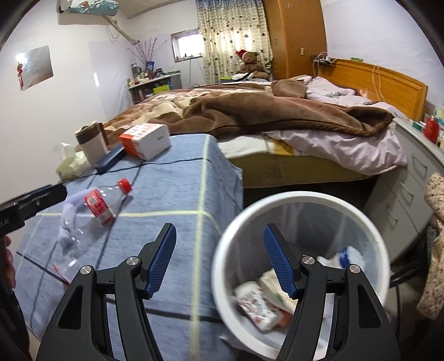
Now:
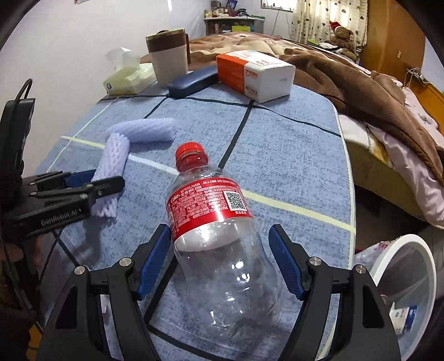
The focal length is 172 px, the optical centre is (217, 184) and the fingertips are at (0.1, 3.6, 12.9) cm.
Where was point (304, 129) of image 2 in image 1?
[171, 167]
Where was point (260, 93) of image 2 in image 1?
[146, 154]
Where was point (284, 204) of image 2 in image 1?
[149, 213]
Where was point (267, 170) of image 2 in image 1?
[142, 199]
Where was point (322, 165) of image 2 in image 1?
[179, 184]
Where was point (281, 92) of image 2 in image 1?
[162, 146]
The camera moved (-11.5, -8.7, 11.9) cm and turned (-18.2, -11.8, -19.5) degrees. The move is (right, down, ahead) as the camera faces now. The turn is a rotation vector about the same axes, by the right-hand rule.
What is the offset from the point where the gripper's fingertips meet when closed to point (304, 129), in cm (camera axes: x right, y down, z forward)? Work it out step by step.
Match in image 1: (171, 167)
Lens distortion: too large to triangulate
Depth by eye ≈ 21.6 cm
Right of the camera ≈ 12.4 cm
Down from the camera ≈ -7.9 cm
From the fingertips = (right, down, depth) − fingertips = (12.4, -7.9, 21.6) − (0.1, 3.6, 12.9) = (12.3, -11.5, 8.7) cm
Is that point where the fingertips would close? no
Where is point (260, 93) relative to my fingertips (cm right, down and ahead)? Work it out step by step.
Match in image 1: (146, 154)
Lens distortion: too large to triangulate
Depth by eye ≈ 24.5 cm
Right of the camera ≈ 7.0 cm
Down from the camera ≈ -14.7 cm
From the fingertips = (right, down, depth) − fingertips = (7.0, -14.7, 24.5) − (0.1, 3.6, 12.9) = (6.9, -18.3, 11.6) cm
Is that point where the fingertips would close? no
